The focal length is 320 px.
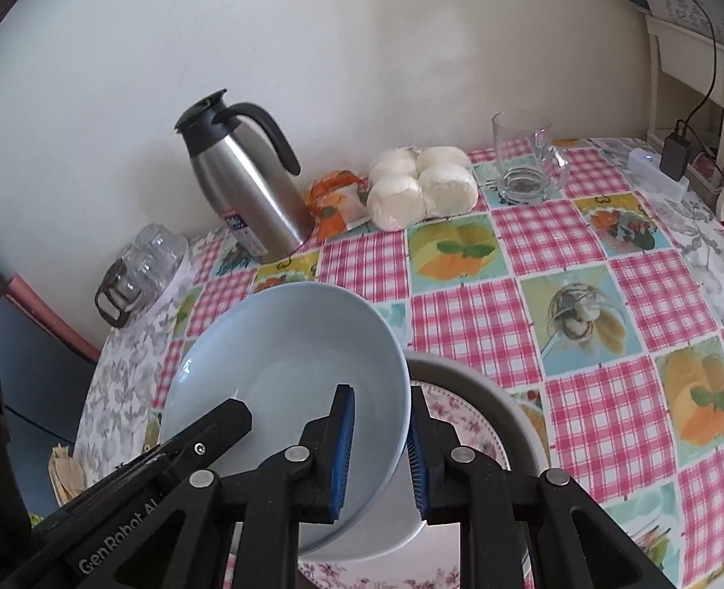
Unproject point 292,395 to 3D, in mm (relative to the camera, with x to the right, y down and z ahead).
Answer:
(-34, 49, 145)

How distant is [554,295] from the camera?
285 millimetres

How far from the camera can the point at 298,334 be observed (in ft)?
0.498

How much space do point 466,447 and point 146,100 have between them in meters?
0.721

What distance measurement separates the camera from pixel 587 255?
0.294 metres

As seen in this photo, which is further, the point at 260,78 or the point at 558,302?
the point at 260,78

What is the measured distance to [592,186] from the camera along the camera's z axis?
353mm

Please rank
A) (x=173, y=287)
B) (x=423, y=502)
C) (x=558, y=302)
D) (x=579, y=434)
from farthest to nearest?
(x=173, y=287) → (x=558, y=302) → (x=579, y=434) → (x=423, y=502)

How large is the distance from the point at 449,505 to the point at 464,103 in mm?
580

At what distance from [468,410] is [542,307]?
0.493ft

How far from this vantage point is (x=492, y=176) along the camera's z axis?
0.436 metres

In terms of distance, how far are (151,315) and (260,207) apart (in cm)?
35.7

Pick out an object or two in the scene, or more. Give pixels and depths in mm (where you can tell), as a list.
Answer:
- wide grey-rimmed dish (497, 393): 202 mm
- floral plate (454, 410): 216 mm
- white bowl (392, 533): 113 mm
- glass mug (521, 164)
- pale blue bowl (286, 360): 153 mm

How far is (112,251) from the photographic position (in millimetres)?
724

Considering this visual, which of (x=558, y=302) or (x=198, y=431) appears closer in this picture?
(x=198, y=431)

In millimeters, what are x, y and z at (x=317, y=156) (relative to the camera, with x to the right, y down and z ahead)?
(-86, -264, 558)

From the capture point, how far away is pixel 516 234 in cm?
34.8

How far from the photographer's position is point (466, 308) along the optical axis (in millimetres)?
317
